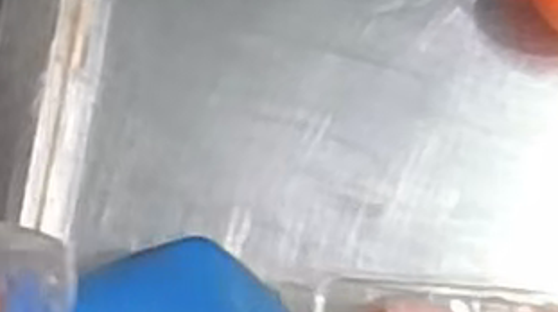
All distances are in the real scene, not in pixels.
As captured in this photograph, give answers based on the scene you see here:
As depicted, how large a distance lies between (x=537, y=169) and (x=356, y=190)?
0.058 metres

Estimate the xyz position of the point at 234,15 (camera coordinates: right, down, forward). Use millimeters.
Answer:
(-15, -46, 408)

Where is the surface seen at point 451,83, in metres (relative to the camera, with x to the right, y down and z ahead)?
(0.056, -0.023, 0.405)

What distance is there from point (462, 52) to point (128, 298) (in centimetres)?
14.7

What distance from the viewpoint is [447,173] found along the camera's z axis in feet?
1.305

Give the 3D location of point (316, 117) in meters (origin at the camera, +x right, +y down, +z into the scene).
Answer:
(0.012, -0.012, 0.403)

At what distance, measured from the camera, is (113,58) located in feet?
1.325

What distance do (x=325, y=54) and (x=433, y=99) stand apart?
0.124 ft

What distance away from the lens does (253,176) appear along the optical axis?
1.312ft

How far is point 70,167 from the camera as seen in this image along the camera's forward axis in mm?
399

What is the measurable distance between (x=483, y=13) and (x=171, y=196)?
11.7cm

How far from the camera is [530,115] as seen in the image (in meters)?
0.401

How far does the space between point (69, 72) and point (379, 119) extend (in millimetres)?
99

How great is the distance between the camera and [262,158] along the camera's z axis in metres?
0.401

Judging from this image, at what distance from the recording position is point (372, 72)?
1.332 ft

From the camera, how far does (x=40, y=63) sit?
1.274 feet

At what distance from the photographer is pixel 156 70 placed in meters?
0.403
